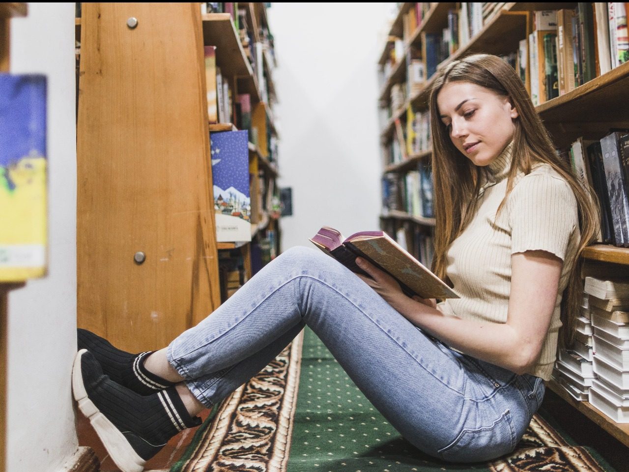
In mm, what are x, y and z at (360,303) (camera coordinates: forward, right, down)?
(937, 86, 125)

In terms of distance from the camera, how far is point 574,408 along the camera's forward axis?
1420mm

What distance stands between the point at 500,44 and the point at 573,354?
129cm

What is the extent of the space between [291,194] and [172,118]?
2.73 meters

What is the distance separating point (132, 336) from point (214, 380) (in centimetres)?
55

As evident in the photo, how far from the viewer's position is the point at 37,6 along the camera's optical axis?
0.77 metres

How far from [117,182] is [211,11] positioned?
2.16 feet

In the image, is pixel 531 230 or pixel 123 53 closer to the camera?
pixel 531 230

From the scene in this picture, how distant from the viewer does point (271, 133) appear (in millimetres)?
3434

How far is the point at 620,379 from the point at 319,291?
1.92 feet

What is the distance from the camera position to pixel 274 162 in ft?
11.9

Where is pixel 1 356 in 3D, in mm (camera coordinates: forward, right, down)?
(684, -423, 163)

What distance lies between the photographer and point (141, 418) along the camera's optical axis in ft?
3.10

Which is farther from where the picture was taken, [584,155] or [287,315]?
[584,155]

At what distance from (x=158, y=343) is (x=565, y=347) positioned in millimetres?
1043

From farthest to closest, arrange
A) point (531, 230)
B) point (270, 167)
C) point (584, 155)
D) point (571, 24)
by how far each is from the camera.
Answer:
point (270, 167) → point (571, 24) → point (584, 155) → point (531, 230)

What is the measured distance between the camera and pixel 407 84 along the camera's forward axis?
327 centimetres

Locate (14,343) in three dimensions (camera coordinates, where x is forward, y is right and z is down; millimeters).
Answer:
(720, -425, 153)

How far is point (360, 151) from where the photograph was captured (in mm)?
4234

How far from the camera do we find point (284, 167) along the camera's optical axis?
165 inches

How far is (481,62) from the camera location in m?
1.07

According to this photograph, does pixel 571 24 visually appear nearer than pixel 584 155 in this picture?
No

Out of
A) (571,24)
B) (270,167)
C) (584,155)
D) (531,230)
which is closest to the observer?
(531,230)
